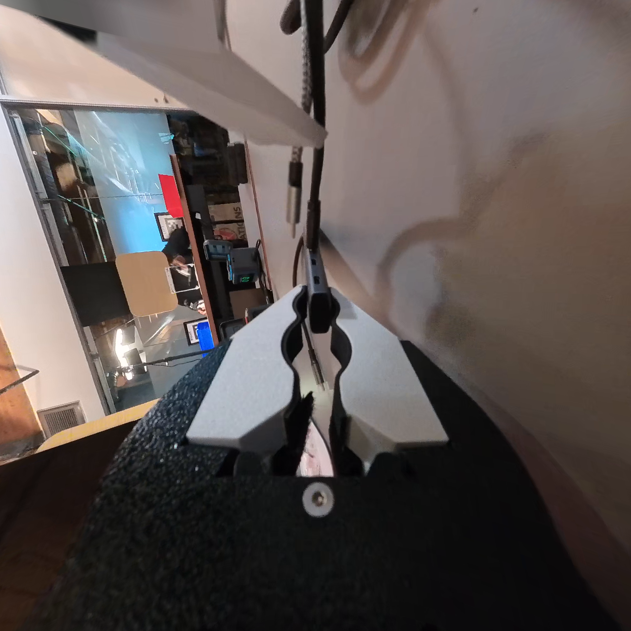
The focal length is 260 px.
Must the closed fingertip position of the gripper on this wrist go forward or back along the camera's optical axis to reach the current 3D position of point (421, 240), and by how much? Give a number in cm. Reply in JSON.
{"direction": "back", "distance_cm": 4.2}

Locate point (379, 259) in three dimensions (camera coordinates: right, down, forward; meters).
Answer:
(0.034, -0.030, 0.141)

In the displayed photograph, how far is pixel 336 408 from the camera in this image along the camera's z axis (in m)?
0.074

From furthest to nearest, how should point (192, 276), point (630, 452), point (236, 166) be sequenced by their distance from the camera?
point (192, 276) > point (236, 166) > point (630, 452)

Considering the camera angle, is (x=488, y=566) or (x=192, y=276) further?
(x=192, y=276)

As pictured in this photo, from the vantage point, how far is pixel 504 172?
0.248 feet

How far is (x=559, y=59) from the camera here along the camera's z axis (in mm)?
60

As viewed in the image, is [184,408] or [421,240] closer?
[184,408]

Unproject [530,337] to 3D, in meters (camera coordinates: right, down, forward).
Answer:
(0.063, 0.007, 0.078)

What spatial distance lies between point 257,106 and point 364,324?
0.078 metres

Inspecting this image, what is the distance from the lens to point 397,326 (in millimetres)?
138

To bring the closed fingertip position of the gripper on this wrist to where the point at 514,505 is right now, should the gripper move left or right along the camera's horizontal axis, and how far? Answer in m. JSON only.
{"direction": "right", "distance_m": 0.039}

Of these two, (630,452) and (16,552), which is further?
(16,552)

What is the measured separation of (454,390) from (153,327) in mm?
4091

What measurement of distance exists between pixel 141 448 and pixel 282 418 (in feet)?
0.108

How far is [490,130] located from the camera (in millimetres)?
77

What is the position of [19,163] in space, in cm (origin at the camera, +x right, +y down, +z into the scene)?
(-309.9, -159.0, 277.6)

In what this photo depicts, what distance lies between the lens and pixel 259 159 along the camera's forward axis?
342 mm

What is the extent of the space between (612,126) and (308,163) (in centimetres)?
17.9

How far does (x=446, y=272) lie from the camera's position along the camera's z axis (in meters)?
0.101

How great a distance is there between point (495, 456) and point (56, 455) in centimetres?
53.0

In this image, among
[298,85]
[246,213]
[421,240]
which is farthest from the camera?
[246,213]

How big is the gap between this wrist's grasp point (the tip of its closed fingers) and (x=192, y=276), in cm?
163.3

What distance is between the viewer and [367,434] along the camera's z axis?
0.067 metres

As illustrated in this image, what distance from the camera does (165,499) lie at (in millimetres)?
53

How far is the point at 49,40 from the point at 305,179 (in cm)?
464.2

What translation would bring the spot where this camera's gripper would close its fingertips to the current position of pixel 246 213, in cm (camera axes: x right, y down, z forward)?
(-13.6, -18.5, 36.6)
